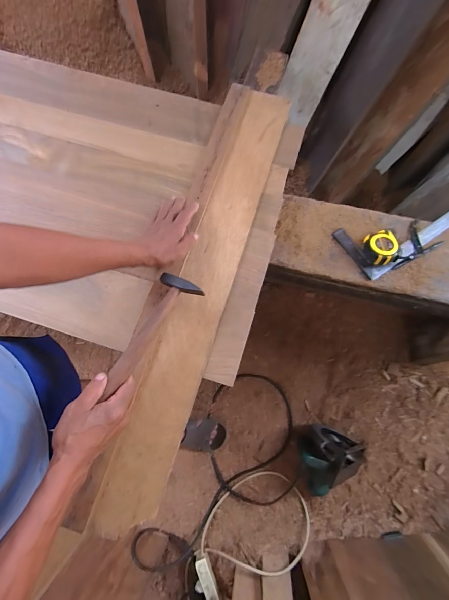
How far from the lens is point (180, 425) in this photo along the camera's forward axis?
0.503m

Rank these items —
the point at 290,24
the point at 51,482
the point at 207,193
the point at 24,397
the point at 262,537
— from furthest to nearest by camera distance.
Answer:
the point at 262,537, the point at 290,24, the point at 207,193, the point at 24,397, the point at 51,482

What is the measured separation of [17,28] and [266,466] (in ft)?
5.346

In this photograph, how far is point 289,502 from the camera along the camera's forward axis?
3.449 ft

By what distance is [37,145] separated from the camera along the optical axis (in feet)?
2.147

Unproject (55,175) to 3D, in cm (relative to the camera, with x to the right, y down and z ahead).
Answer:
(-37.0, -27.1, 64.1)

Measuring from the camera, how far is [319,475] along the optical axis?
0.983 meters

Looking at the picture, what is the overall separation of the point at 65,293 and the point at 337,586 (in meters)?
1.114

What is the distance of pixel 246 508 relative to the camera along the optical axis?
1.050 m

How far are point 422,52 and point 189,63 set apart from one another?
71.3 centimetres

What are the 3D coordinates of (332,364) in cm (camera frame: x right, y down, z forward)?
(42.7, 25.6, 116.0)

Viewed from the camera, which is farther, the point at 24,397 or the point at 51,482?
the point at 24,397

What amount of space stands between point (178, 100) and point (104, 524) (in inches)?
33.46

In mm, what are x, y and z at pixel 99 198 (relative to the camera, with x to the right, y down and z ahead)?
(-268, -217, 629)

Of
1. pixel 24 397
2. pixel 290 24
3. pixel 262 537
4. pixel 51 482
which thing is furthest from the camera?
pixel 262 537

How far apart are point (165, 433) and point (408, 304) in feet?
1.887

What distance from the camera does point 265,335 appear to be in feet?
3.990

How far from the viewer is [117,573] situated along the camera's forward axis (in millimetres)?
887

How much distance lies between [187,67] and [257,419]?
4.289 ft

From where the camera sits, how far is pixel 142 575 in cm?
88.8

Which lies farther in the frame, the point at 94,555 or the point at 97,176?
the point at 94,555

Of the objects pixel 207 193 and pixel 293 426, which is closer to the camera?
pixel 207 193

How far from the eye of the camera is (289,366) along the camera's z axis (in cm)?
117.7
